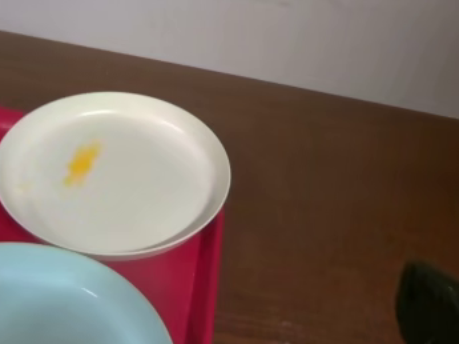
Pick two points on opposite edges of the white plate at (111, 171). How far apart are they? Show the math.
Real size ≈ 18.3 cm
Edge pixels: (2, 142), (220, 205)
Apparent size = √((220 − 2)² + (205 − 142)²) = 227 px
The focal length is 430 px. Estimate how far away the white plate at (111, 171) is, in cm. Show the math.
Distance from the camera = focal length × real size ÷ apparent size = 430 × 18.3 ÷ 227 = 34.7 cm
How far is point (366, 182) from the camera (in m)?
0.44
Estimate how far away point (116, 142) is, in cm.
39.5
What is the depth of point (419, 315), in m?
0.09
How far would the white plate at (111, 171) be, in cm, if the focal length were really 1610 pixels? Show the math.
Distance from the camera = focal length × real size ÷ apparent size = 1610 × 18.3 ÷ 227 = 129.8 cm
